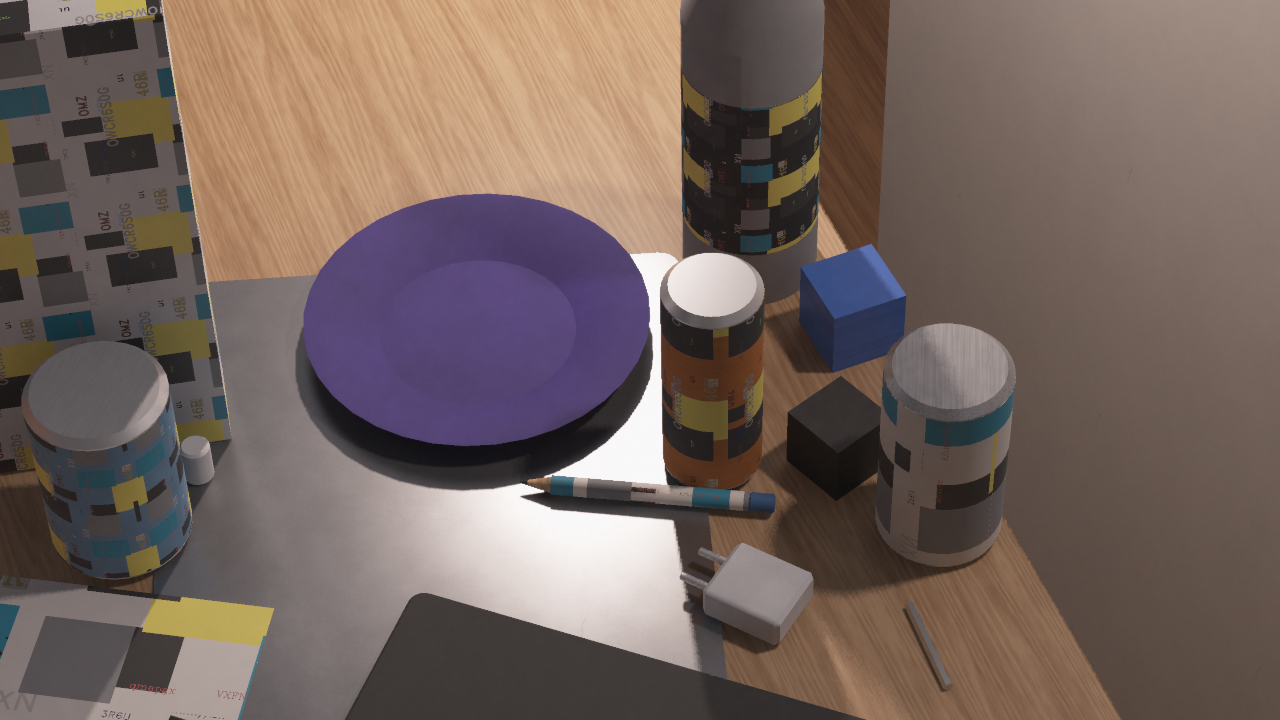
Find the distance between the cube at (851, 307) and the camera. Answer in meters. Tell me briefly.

Somewhere near 1.78 metres.

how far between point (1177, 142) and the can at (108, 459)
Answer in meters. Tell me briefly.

They're about 0.72 metres apart.

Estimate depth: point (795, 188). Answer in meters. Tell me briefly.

Its depth is about 1.79 metres.

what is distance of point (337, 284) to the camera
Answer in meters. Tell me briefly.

The camera is 1.84 metres from point (337, 284).

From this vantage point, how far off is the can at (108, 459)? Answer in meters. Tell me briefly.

Somewhere near 1.64 metres.

